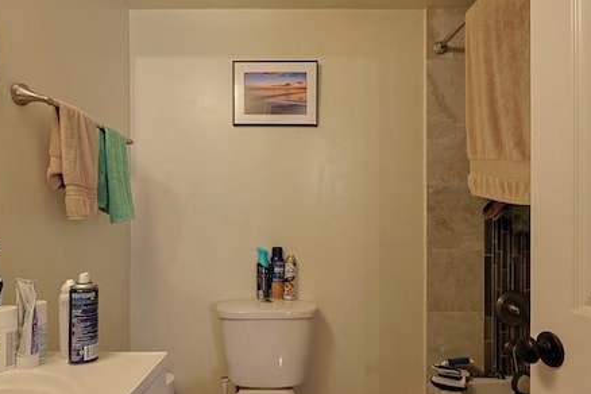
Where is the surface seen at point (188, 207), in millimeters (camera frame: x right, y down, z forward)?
(-506, 53, 1700)

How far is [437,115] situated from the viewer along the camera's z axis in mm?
1711

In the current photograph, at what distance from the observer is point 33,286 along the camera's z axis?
2.55 feet

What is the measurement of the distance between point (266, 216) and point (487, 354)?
120 cm

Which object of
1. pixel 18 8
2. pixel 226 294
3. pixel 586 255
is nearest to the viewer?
pixel 586 255

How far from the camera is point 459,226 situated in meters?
1.67

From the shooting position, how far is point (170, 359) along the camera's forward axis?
164cm

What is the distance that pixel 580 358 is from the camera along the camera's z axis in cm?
61

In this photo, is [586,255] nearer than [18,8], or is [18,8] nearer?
[586,255]

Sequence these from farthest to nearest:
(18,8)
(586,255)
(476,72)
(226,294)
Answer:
(226,294) → (476,72) → (18,8) → (586,255)

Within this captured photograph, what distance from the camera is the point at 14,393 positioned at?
2.05 ft

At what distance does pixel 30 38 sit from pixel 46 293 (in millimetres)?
743

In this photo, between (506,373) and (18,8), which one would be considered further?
(506,373)

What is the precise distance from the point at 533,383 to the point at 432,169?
1.09 metres

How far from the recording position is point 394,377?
64.5 inches

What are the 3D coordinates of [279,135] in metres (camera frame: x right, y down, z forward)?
(-0.07, -0.28, 1.72)

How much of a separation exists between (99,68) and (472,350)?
2.00m

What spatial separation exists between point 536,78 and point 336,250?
109 centimetres

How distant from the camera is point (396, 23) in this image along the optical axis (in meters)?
1.76

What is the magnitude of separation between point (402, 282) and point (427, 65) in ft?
3.35

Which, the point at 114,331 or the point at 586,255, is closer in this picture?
the point at 586,255

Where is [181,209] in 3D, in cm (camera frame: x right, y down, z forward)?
(-54, 7, 170)

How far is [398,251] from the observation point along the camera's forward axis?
1.69 meters
